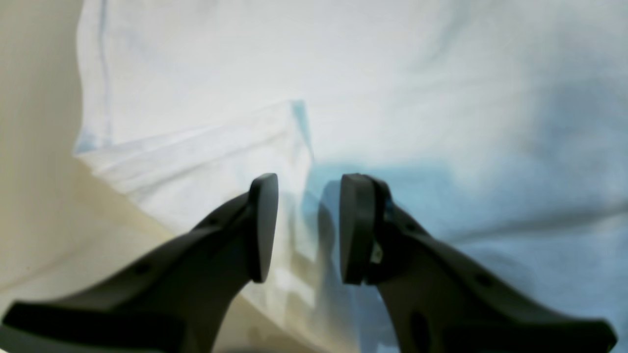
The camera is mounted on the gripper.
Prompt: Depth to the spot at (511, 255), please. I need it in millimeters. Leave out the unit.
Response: 136

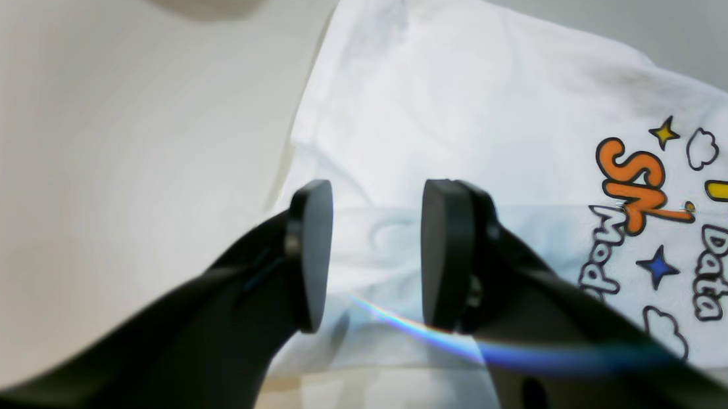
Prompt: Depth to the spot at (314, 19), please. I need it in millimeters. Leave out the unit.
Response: 280

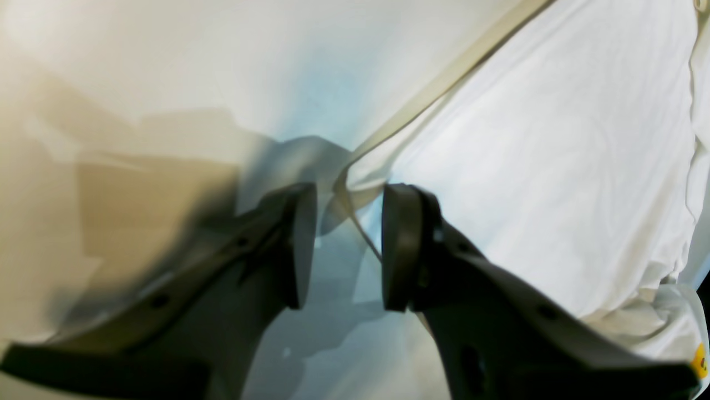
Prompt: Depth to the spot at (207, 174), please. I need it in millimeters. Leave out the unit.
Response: 108

